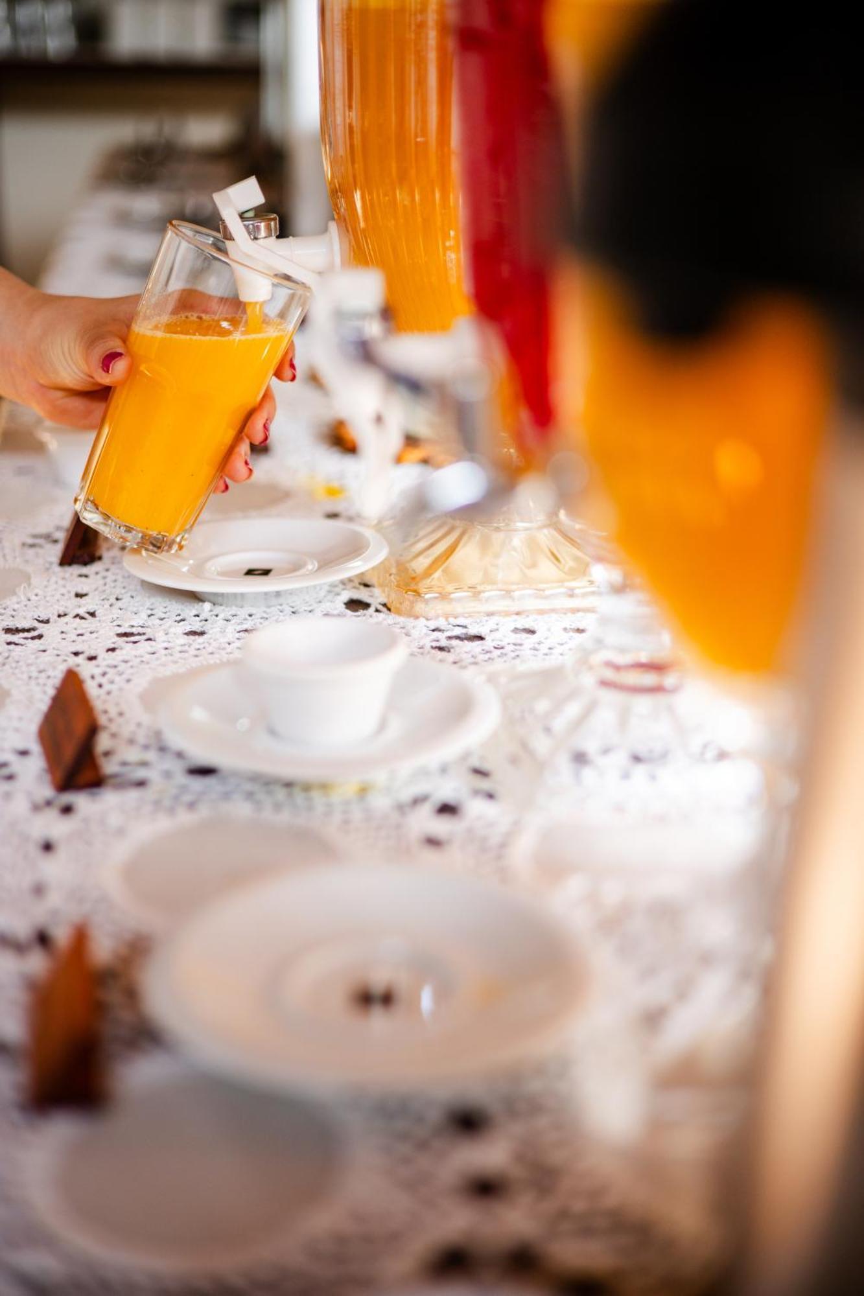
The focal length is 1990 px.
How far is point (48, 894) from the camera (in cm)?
70.2
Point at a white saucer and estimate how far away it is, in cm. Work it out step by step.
Position in the image: (354, 950)
Edges: (144, 985), (588, 973)
Size in pixels = √((588 - 144)² + (985 - 973)²) = 444 px
Real size ≈ 14.1 cm
Distance = focal length · real size / size in pixels = 1990 · 14.1 / 444 = 63.2 cm
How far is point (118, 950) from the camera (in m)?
0.672
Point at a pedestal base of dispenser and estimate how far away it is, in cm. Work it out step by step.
Position in the image: (489, 569)
Edges: (375, 574), (590, 564)
Size in pixels = √((590 - 375)² + (574 - 564)²) = 215 px
Real size ≈ 10.8 cm
Distance = focal length · real size / size in pixels = 1990 · 10.8 / 215 = 100.0 cm
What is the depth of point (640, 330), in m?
0.554
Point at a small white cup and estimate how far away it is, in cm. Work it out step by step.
Position in the image: (323, 678)
Edges: (244, 680), (395, 674)
Size in pixels = √((395 - 244)² + (680 - 674)²) = 151 px
Real size ≈ 5.9 cm
Distance = focal length · real size / size in pixels = 1990 · 5.9 / 151 = 77.8 cm
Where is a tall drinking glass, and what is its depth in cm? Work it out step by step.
Position in the image: (185, 389)
Edges: (125, 542), (234, 262)
Size in pixels = √((234 - 125)² + (542 - 262)²) = 300 px
Real size ≈ 14.9 cm
Distance = focal length · real size / size in pixels = 1990 · 14.9 / 300 = 98.8 cm
